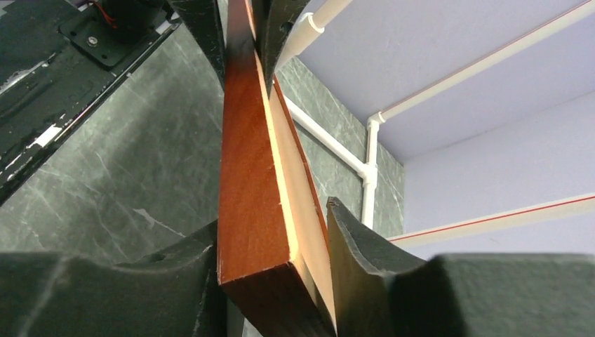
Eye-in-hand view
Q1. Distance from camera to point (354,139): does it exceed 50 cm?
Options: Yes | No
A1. Yes

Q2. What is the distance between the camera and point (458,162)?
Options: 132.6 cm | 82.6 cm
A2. 82.6 cm

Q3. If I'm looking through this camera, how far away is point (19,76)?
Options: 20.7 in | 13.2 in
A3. 13.2 in

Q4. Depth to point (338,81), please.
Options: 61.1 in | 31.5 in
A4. 31.5 in

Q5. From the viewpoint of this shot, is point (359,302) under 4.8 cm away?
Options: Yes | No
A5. No

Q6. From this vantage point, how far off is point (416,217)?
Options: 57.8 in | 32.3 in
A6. 32.3 in

